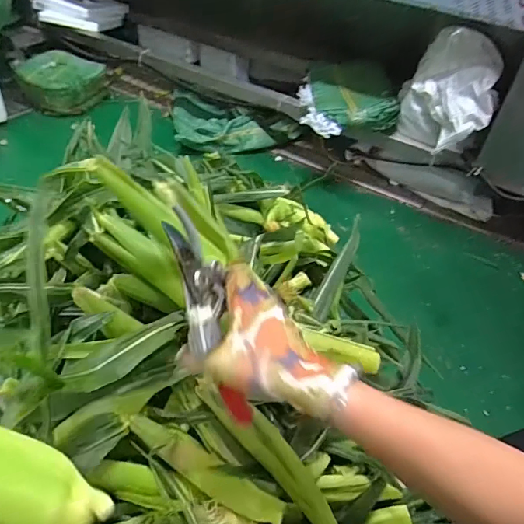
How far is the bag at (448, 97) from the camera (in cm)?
123.2
